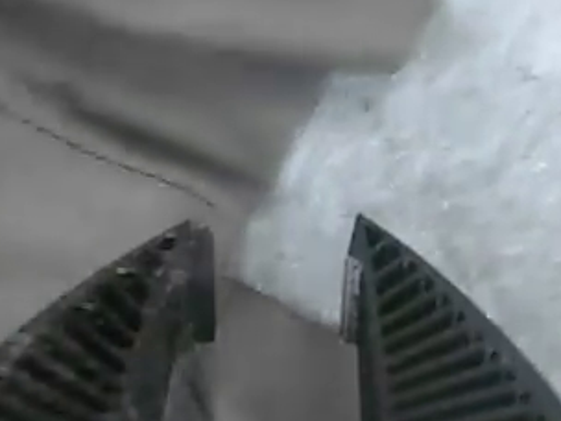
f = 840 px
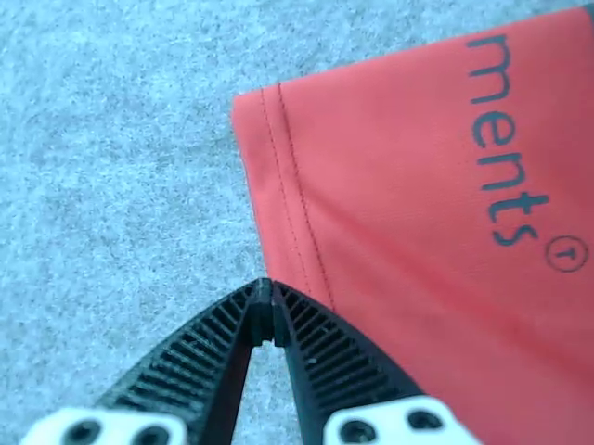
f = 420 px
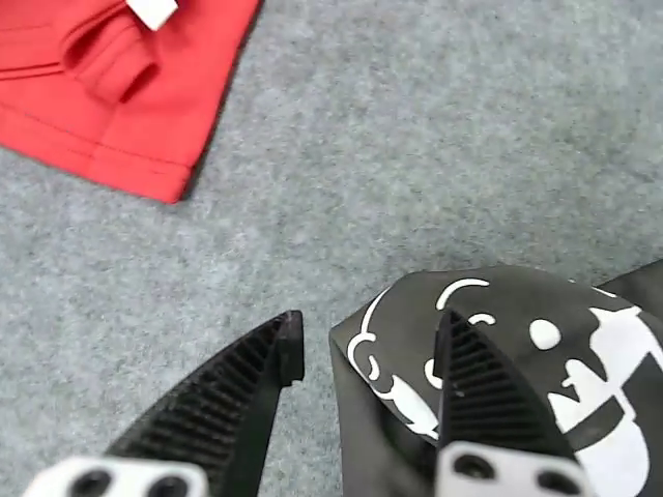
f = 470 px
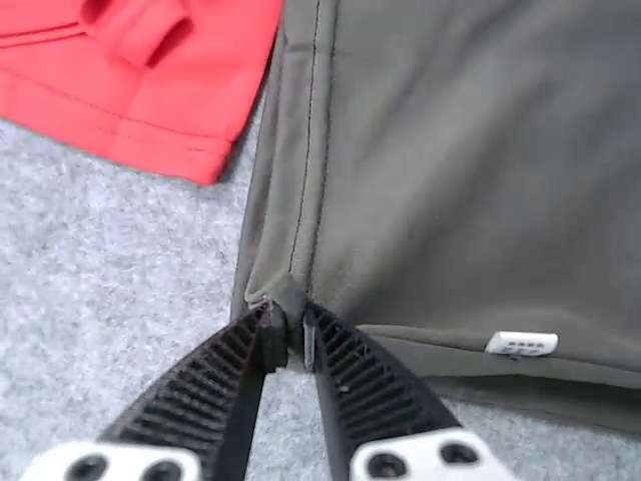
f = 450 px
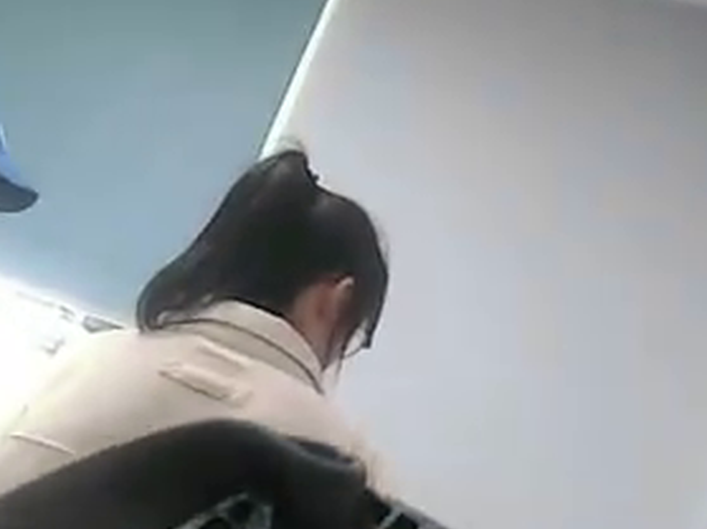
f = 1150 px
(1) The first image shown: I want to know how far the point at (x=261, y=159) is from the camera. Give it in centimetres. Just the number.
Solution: 16.3
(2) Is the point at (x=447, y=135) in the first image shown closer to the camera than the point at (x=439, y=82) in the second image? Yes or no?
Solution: no
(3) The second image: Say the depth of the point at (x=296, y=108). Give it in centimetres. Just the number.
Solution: 14.7
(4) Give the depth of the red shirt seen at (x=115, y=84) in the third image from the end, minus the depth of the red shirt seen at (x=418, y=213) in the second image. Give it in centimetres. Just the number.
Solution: 6.5
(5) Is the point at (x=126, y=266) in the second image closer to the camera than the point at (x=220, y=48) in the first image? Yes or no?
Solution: no
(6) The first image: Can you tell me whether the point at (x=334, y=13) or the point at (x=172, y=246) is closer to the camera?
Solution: point at (x=172, y=246)
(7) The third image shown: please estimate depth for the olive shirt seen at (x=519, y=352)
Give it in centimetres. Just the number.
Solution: 16.2
